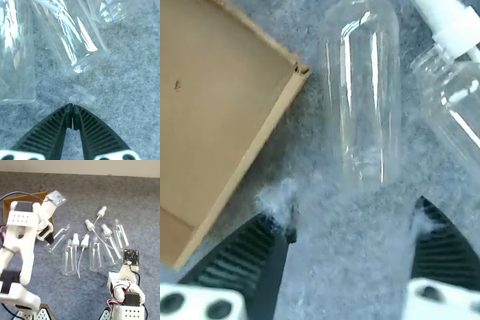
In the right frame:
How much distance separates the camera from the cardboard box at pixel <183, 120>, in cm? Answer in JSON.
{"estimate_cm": 20.0}
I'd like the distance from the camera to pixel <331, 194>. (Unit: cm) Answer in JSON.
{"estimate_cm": 20.9}
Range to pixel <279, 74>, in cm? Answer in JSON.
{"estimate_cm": 18.5}
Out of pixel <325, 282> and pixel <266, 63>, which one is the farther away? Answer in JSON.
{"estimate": "pixel <325, 282>"}
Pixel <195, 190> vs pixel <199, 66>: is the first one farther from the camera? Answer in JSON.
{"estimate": true}
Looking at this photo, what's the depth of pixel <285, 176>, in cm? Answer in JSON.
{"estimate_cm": 20.8}
